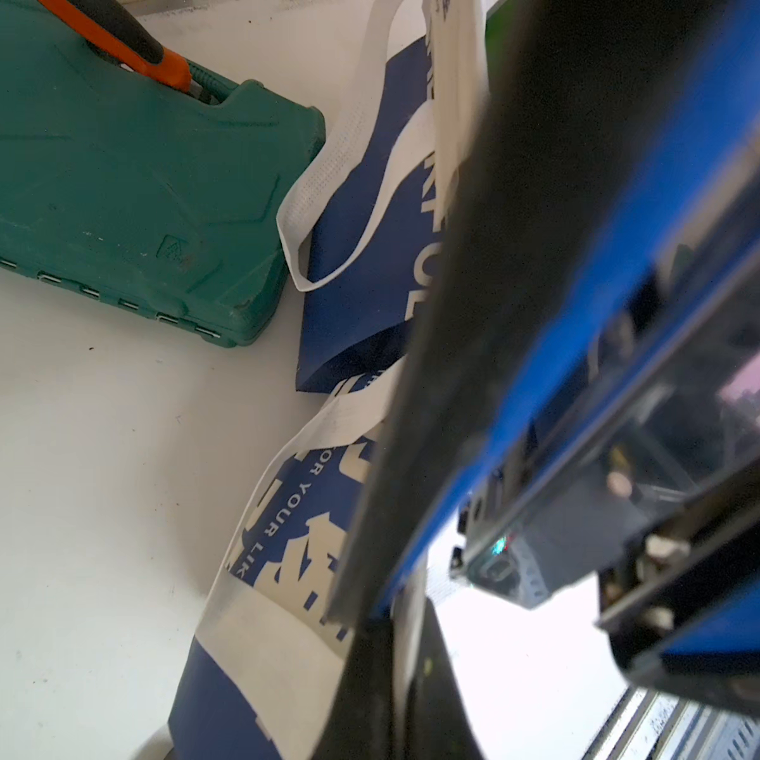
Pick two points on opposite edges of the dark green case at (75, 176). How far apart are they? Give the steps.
Physical size ≈ 15.0 cm
Endpoints: (41, 279), (113, 63)
Size in pixels = sqrt((113 - 41)^2 + (279 - 63)^2) = 228 px
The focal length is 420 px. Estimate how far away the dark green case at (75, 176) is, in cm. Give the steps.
Depth = focal length * physical size / size in pixels = 420 * 15.0 / 228 = 27.6 cm
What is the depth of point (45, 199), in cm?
26.1
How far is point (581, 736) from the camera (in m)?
0.350
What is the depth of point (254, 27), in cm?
41.1
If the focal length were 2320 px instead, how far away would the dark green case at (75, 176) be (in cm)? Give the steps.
Depth = focal length * physical size / size in pixels = 2320 * 15.0 / 228 = 152.6 cm
